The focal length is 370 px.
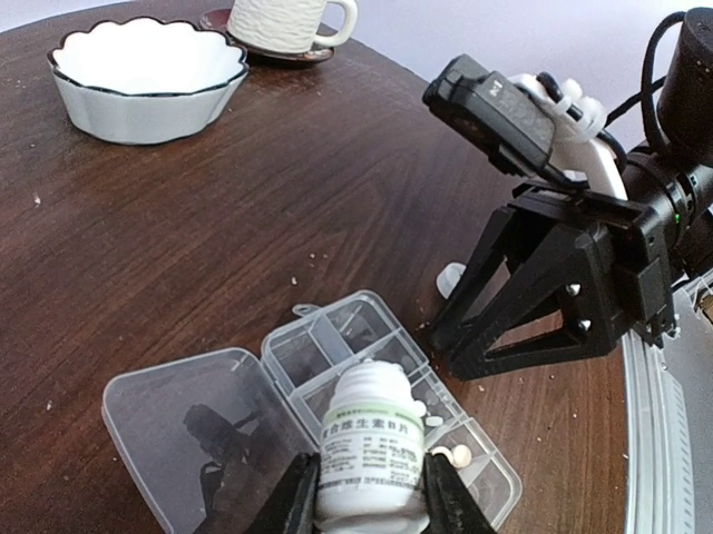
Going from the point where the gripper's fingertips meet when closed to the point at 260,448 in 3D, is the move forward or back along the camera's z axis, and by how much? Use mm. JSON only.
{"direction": "forward", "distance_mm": 40}

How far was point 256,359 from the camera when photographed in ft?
0.507

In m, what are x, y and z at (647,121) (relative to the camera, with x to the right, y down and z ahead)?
(0.143, -0.080, 0.142)

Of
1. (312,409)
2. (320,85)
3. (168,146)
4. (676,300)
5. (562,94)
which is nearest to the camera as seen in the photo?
(562,94)

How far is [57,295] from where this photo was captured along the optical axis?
0.415 ft

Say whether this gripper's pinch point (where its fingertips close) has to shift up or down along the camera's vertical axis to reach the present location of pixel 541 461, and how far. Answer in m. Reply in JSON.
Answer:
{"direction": "down", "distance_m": 0.053}

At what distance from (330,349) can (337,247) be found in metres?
0.072

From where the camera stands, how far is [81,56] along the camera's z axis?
0.178 metres

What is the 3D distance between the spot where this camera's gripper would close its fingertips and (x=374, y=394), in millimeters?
23

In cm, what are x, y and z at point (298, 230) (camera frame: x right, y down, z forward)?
(-3.9, -2.8, 21.2)

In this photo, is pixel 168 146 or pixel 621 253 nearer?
pixel 621 253

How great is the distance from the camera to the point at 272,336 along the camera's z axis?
5.73 inches

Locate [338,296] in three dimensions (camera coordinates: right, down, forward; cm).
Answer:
(-1.5, 0.9, 19.6)

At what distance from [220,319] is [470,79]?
144 mm

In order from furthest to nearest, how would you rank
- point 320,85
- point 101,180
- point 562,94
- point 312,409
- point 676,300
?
point 676,300 > point 320,85 > point 101,180 > point 312,409 > point 562,94

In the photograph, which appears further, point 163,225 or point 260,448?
point 163,225

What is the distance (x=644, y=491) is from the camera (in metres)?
0.203

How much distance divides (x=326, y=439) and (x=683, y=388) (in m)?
0.458

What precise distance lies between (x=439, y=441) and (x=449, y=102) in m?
0.148

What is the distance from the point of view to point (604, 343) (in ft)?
0.472

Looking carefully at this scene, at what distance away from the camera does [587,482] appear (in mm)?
189

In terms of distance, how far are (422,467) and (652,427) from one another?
30.8cm

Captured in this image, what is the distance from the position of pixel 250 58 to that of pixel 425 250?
0.895 ft

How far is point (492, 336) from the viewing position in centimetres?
15.0

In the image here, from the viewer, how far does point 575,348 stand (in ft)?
0.489

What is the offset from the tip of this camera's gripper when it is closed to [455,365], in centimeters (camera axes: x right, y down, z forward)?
(3.7, -1.5, 6.4)

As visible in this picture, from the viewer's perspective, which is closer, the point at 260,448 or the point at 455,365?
the point at 260,448
